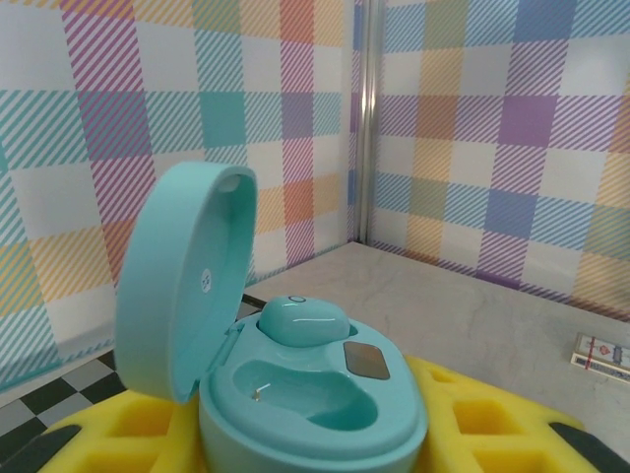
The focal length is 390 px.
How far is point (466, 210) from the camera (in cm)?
81.9
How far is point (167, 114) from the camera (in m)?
0.57
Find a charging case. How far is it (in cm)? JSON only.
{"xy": [336, 406], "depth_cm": 6.7}
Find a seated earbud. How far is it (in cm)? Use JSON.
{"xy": [296, 320], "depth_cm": 7.9}
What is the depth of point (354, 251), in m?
0.89
